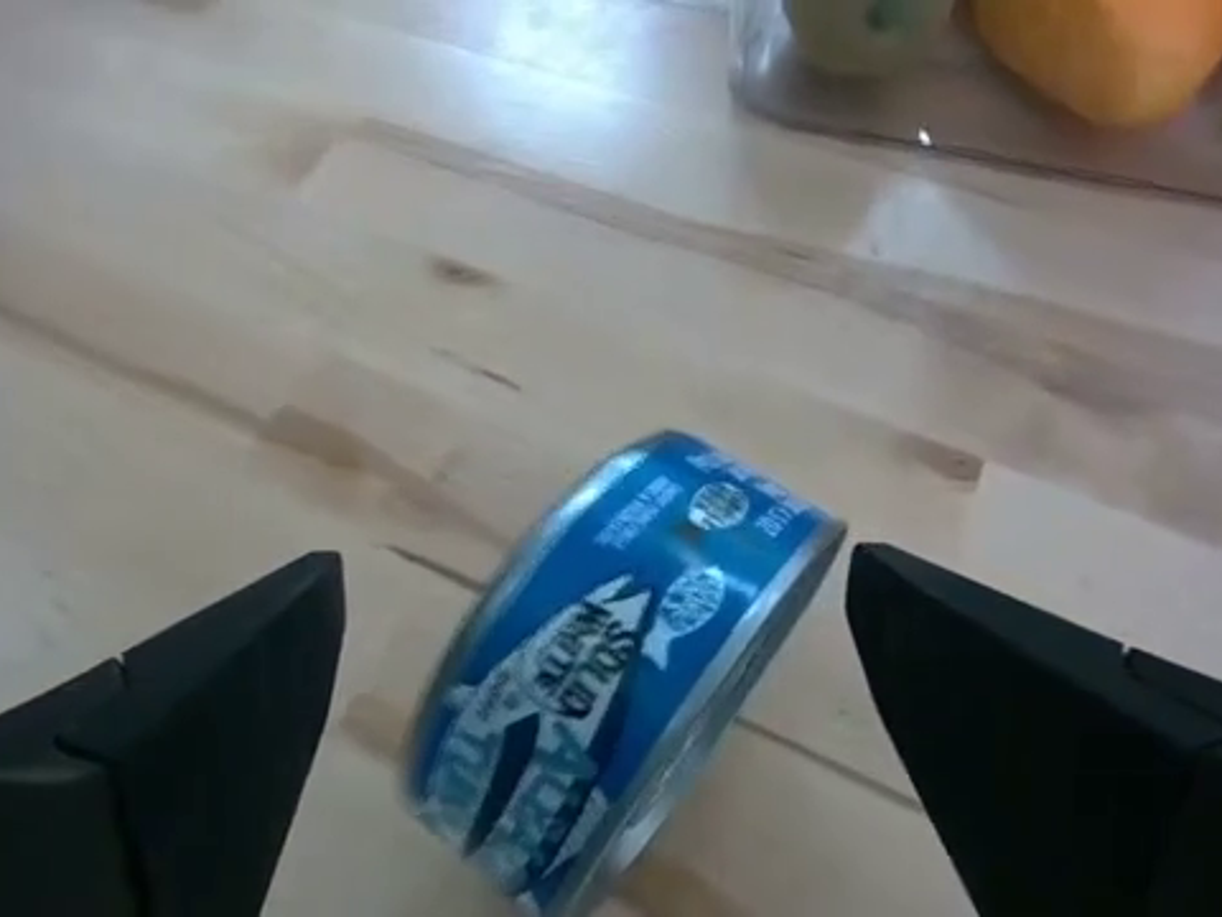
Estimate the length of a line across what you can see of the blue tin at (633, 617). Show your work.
Actual span: about 7.0 cm
Opposite edges: (472, 856), (737, 464)
Span in pixels = sqrt((737 - 472)^2 + (856 - 464)^2) = 473 px
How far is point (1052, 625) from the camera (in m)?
0.081
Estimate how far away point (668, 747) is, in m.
0.106
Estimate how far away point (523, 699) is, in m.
0.112
